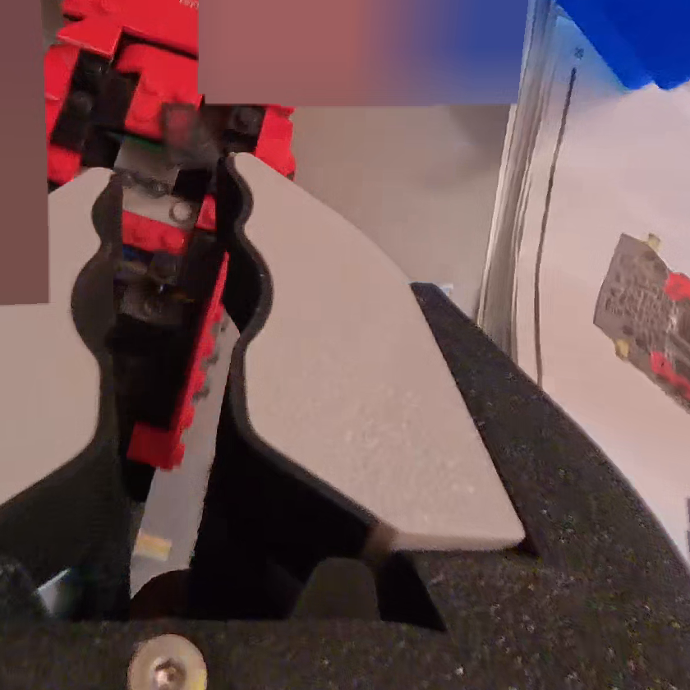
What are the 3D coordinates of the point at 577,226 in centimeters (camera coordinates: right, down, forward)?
(6.4, -3.8, 21.3)

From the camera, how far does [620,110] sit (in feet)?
0.74

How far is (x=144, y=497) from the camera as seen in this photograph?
0.16 metres

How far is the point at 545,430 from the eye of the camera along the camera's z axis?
0.08 m

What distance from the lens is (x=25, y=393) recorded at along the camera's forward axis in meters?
0.07

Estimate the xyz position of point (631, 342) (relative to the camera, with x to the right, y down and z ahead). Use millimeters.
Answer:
(72, -4, 206)

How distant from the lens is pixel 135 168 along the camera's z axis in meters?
0.15

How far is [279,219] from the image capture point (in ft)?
0.35

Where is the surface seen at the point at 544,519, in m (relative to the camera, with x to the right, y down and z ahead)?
(0.017, 0.016, 0.076)

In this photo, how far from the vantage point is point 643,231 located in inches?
8.69

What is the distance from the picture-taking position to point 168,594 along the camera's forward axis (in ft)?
0.53

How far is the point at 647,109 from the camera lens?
230 millimetres
